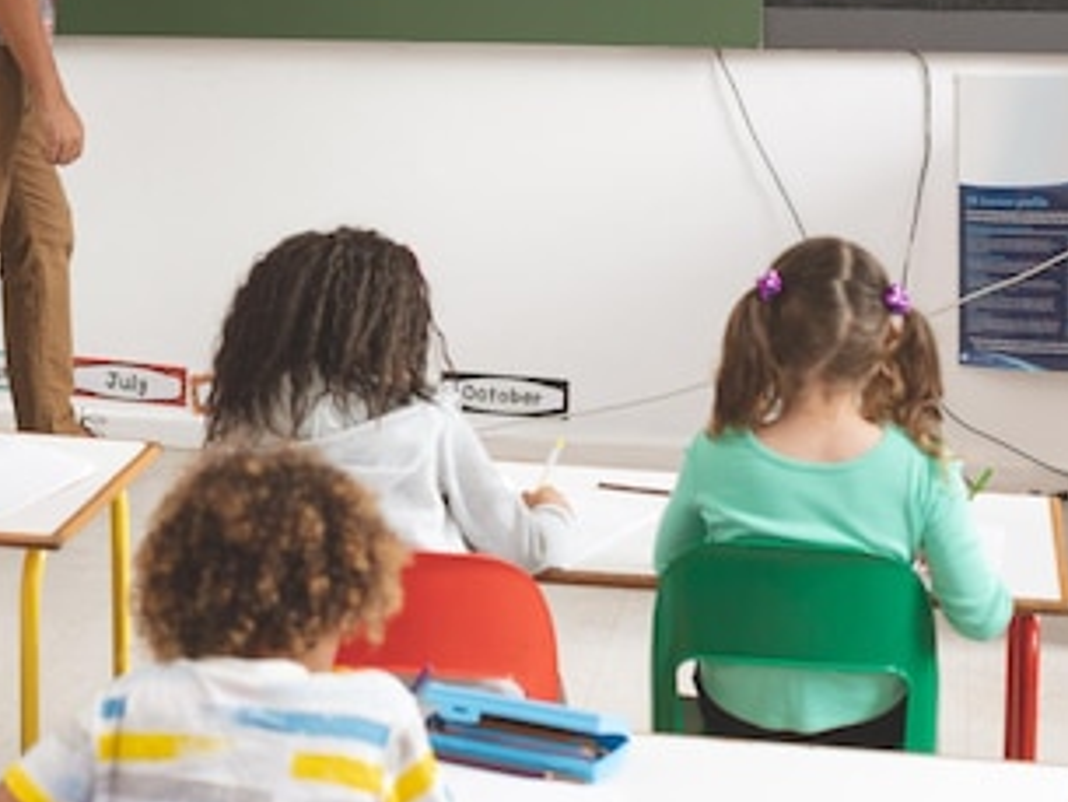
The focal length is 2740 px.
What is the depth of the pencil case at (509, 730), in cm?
244.7
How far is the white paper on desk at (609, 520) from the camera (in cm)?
338.3
